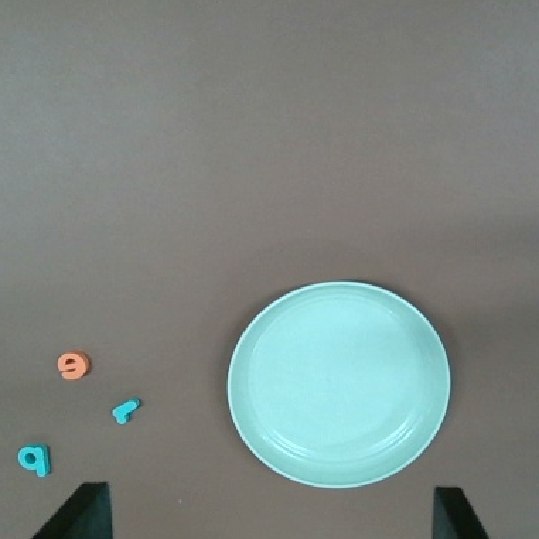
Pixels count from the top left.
[request] What's the lateral misalignment of the green plate near (337, 384) relative to the jaws? Measure in centimeters. Return JSON. Count right as positive.
[reply] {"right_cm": 3.6}
[request] Going 50 centimetres along the direction the fingers point: short of the green plate near (337, 384) still? Return JSON.
[reply] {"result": false}
